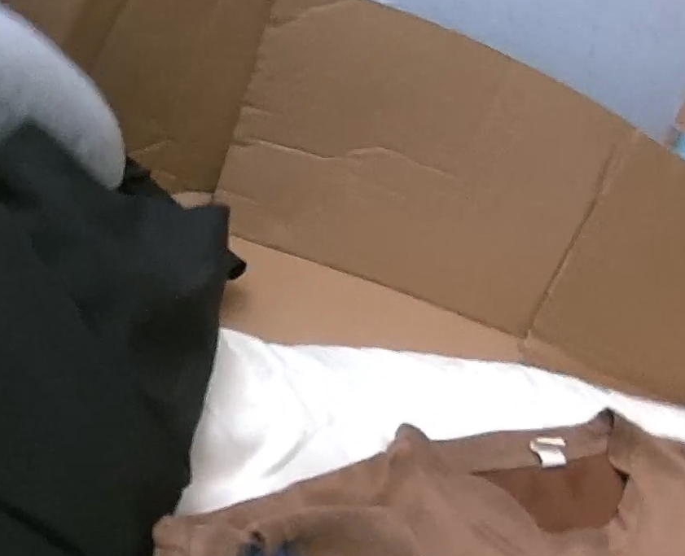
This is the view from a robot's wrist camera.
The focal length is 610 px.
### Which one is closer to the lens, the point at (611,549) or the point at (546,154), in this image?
The point at (611,549)

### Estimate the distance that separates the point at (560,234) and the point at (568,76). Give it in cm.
13.0 cm

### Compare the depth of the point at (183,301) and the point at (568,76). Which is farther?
The point at (568,76)

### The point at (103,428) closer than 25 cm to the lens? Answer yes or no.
Yes

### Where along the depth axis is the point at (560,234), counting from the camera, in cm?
47.6 cm

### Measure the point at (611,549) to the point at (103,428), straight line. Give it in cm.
27.5 cm

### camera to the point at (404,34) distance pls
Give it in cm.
41.5 cm

